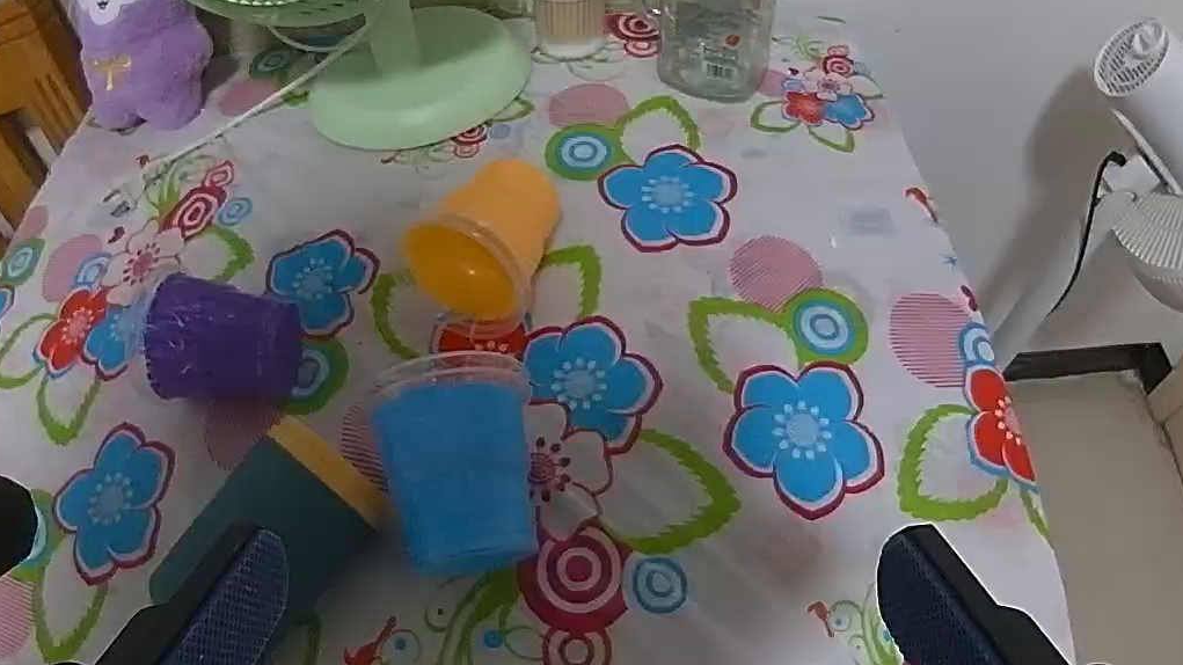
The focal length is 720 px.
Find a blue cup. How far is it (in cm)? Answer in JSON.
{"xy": [447, 415], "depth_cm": 29.3}
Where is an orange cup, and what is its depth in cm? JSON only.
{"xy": [473, 253], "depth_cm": 34.9}
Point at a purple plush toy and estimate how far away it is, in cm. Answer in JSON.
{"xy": [145, 44], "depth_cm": 46.7}
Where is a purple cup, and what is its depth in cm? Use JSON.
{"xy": [223, 342], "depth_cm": 32.6}
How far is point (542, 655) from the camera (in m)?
0.28
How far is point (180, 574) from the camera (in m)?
0.26
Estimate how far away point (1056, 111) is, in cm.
65.4
